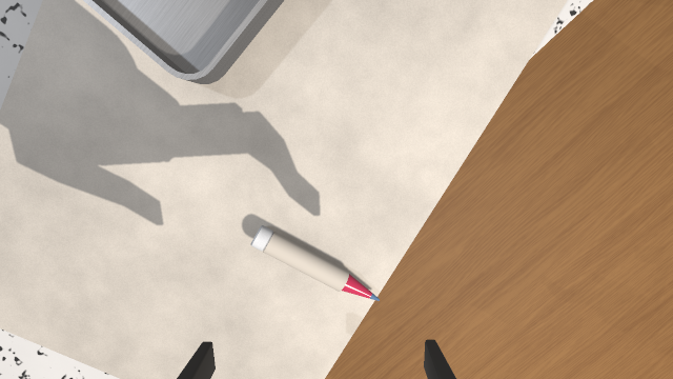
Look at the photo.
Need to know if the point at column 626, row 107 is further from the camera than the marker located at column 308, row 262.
Yes.

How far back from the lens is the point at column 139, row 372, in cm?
Depth: 22.9 centimetres.

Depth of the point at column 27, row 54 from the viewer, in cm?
I'd say 18.6 centimetres.

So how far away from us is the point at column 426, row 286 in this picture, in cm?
It's 93.5 centimetres away.

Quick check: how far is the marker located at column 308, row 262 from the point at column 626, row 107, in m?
Somewhere around 1.038 metres.

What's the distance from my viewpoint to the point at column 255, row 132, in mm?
The point at column 255, row 132 sits about 201 millimetres away.

